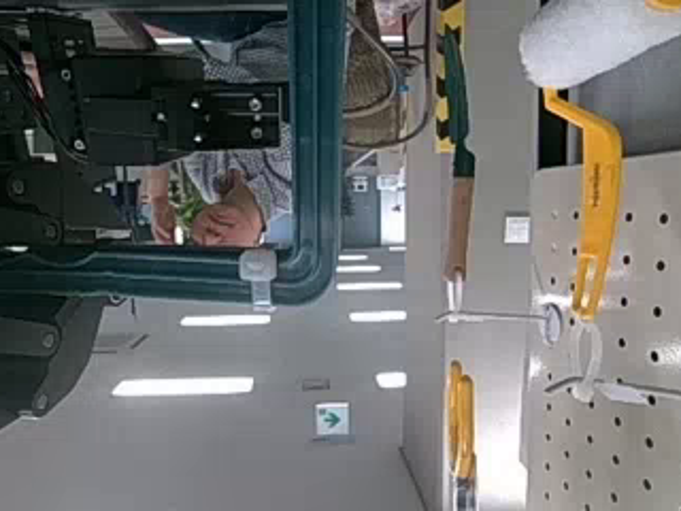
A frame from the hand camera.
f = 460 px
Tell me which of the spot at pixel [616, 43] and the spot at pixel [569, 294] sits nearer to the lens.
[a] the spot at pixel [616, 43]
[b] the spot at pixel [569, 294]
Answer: a
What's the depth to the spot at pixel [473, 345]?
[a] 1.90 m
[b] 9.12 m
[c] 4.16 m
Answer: a
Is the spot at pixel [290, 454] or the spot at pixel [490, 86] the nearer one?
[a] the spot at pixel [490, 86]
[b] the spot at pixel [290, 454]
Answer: a
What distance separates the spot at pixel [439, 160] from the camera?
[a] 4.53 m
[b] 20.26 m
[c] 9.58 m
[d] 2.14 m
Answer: d
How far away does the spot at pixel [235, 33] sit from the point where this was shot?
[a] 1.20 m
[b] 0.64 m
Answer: a
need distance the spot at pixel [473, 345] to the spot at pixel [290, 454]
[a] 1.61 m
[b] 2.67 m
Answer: a
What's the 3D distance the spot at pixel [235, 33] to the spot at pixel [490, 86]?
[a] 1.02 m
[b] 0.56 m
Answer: a
